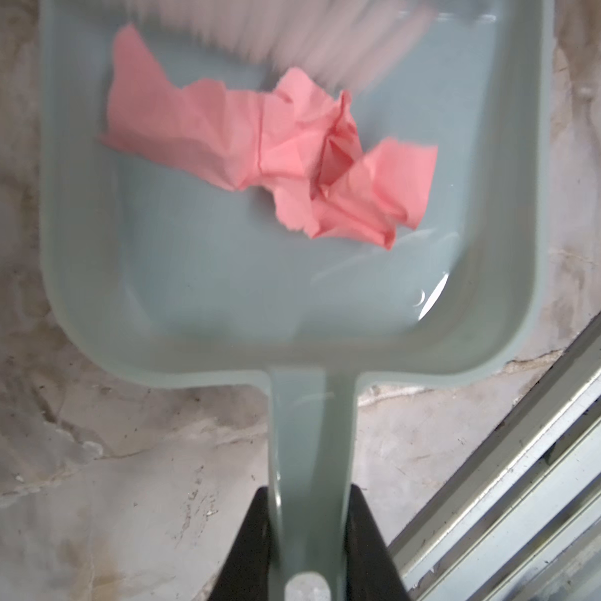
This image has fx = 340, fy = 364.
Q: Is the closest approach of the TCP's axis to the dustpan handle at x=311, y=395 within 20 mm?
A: nope
